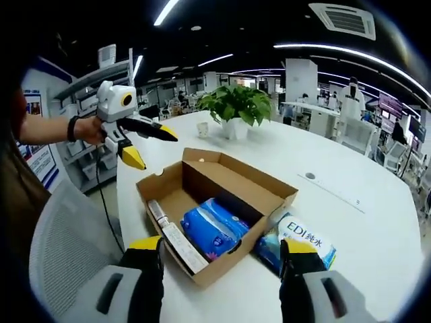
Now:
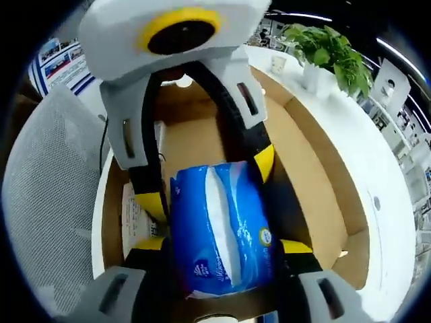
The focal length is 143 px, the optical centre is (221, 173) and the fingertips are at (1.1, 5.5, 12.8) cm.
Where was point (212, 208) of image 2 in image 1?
[208, 219]
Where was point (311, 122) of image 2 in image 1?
[237, 163]
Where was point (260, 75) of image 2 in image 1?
[195, 151]
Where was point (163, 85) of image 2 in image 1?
[145, 177]
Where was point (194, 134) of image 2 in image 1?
[175, 199]
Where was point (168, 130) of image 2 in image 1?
[159, 203]
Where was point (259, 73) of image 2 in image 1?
[195, 150]
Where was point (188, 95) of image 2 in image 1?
[163, 180]
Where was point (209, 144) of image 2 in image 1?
[186, 201]
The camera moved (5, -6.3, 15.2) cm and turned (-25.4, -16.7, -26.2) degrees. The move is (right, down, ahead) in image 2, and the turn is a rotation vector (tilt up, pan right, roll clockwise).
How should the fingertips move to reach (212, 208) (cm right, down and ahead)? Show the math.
Match in image 1: (208, 219)
Lens distortion: small
Without the rotation = (208, 219) rotated by (25.4, 16.7, 26.2) degrees = (245, 155)
Disparity in y = 155 - 208 = -53 px
Pixels from centre = 155 - 173 = -18 px
Depth = (focal length * move down - pixels from centre * move ahead) / disparity = (143 * (-6.3) - (-18) * 15.2) / (-53) = (-900.9 - (-273.6)) / (-53) = -627.3 / (-53) = 11.8 cm
Right of the camera = (x - centre x) * depth / focal length = (212 - 221) * 11.8 / 143 = -0.7 cm
Down from the camera = (y - centre y) * depth / focal length = (208 - 173) * 11.8 / 143 = 2.9 cm
From the fingertips = (right, down, depth) - fingertips = (-0.7, 2.9, 11.8) - (1.1, 5.5, 12.8) = (-1.8, -2.6, -1.0) cm
Between the fingers? no
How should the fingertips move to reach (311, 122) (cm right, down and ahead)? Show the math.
Match in image 1: (237, 163)
Lens distortion: too large to triangulate
Depth by eye ≈ 22.0 cm
Right of the camera ≈ 17.2 cm
Down from the camera ≈ -9.7 cm
From the fingertips = (right, down, depth) - fingertips = (17.2, -9.7, 22.0) - (1.1, 5.5, 12.8) = (16.1, -15.2, 9.2) cm
Between the fingers? no
